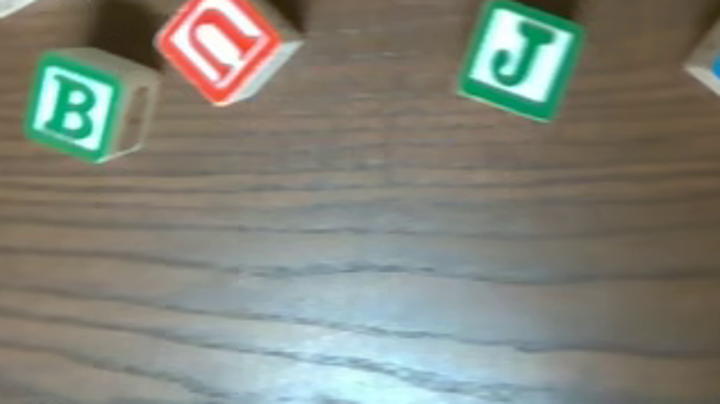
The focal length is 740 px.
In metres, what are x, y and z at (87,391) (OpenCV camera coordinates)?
(-0.109, 0.076, 0.301)

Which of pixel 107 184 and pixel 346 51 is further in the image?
pixel 107 184

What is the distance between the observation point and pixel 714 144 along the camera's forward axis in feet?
0.79

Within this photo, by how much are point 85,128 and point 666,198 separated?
19.5 centimetres

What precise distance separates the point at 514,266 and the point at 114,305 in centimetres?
15.4

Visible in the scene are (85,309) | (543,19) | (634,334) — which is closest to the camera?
(543,19)

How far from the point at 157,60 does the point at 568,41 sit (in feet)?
0.47

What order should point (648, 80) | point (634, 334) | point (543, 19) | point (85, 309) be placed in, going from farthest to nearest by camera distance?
1. point (85, 309)
2. point (634, 334)
3. point (648, 80)
4. point (543, 19)

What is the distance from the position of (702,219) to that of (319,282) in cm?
13.6

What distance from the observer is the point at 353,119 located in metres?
0.26

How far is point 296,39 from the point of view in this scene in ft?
0.81

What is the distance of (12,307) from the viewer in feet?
0.97

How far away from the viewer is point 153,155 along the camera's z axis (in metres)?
0.27

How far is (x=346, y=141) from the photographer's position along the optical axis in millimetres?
260

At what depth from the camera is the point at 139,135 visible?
26.4 cm

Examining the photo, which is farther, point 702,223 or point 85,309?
point 85,309

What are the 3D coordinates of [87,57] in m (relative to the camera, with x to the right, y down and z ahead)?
(-0.089, -0.048, 0.243)

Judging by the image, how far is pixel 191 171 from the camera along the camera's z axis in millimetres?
272

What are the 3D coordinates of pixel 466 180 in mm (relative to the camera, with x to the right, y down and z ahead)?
(37, -8, 257)

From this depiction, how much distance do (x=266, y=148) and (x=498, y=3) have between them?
0.10 metres

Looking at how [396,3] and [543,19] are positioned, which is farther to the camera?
[396,3]

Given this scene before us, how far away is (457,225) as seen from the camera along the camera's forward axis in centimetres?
26.1
